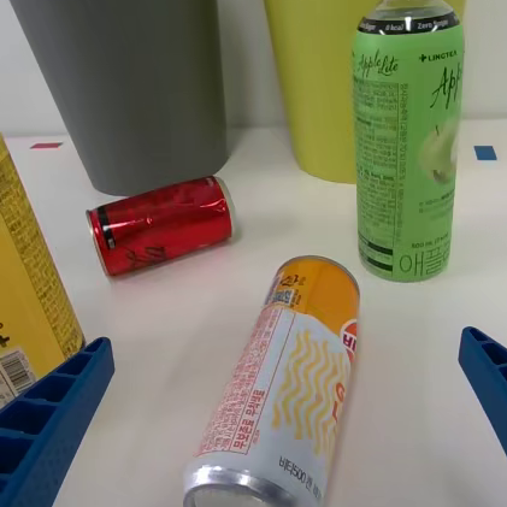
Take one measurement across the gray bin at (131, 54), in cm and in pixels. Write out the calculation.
True size ≈ 16.6 cm
Edge pixels: (43, 72), (219, 58)
Size in pixels = √((219 - 43)² + (72 - 58)²) = 177 px
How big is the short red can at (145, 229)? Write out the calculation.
True size ≈ 10.3 cm
Edge pixels: (95, 245), (232, 202)
Size in pixels = √((232 - 95)² + (245 - 202)²) = 144 px
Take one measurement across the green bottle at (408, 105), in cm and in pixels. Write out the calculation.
True size ≈ 6.1 cm
Edge pixels: (354, 105), (460, 105)
Size in pixels = 460 - 354 = 106 px
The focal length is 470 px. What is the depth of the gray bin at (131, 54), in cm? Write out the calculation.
Depth = focal length × true size / size in pixels = 470 × 16.6 / 177 = 44.1 cm
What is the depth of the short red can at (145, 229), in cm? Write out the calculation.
Depth = focal length × true size / size in pixels = 470 × 10.3 / 144 = 33.6 cm
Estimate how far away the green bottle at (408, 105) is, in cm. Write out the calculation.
Depth = focal length × true size / size in pixels = 470 × 6.1 / 106 = 27.0 cm
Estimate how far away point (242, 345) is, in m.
0.285
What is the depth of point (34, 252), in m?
0.222
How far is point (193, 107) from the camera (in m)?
0.464
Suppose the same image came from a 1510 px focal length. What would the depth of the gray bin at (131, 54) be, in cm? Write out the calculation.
Depth = focal length × true size / size in pixels = 1510 × 16.6 / 177 = 141.6 cm
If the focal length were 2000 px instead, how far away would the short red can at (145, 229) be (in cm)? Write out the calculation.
Depth = focal length × true size / size in pixels = 2000 × 10.3 / 144 = 143.1 cm
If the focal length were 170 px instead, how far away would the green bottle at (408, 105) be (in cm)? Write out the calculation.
Depth = focal length × true size / size in pixels = 170 × 6.1 / 106 = 9.8 cm
